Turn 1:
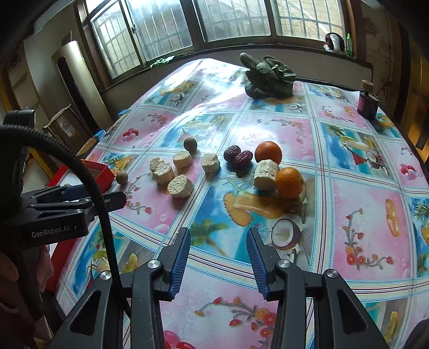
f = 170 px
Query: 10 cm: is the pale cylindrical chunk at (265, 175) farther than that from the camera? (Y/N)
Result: Y
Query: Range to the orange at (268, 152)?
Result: 18.7 cm
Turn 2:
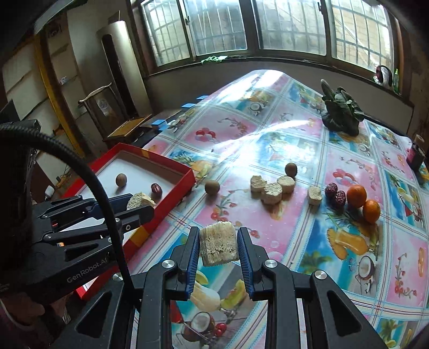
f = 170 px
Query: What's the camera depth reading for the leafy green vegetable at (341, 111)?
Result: 29.7 cm
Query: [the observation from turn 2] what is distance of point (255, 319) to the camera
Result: 12.8 cm
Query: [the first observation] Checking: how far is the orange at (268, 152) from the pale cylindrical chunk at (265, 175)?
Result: 3.5 cm
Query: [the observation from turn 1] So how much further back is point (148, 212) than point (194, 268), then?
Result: 5.5 cm
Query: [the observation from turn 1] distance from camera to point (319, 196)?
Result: 16.4 cm
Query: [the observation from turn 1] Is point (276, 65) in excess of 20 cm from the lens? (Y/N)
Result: Y
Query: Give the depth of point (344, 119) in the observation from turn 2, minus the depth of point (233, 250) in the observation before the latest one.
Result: 14.9 cm
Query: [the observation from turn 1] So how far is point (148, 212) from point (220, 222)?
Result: 9.5 cm
